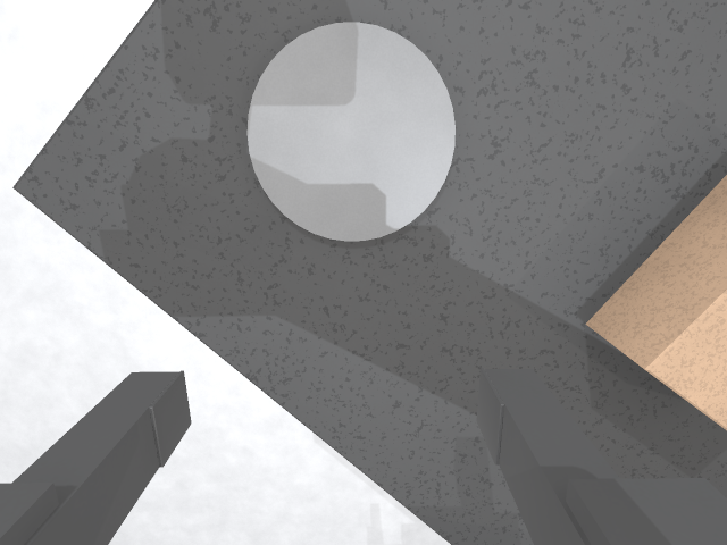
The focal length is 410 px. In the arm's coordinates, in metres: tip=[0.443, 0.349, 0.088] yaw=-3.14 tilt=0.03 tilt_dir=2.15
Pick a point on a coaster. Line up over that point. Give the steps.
Coaster: pixel (351, 131)
Where the gripper would land: (342, 305)
Error right in the picture ≈ 0.005 m
Error up in the picture ≈ 0.077 m
Picture right, in the arm's axes = (cos(yaw), sin(yaw)) = (cos(-3.14), sin(-3.14)) = (-1.000, -0.002)
Picture up, in the arm's axes = (-sin(yaw), cos(yaw)) = (0.002, -1.000)
Move = error right * picture right + error up * picture up = 0.005 * (-1.000, -0.002) + 0.077 * (0.002, -1.000) = (-0.005, -0.077) m
New position = tip + move = (0.443, 0.349) + (-0.005, -0.077) = (0.438, 0.272) m
Length of the move = sqrt((-0.005)^2 + (-0.077)^2) = 0.077 m
Lined up before moving (within 0.02 m)? 0.077 >= 0.02, so no
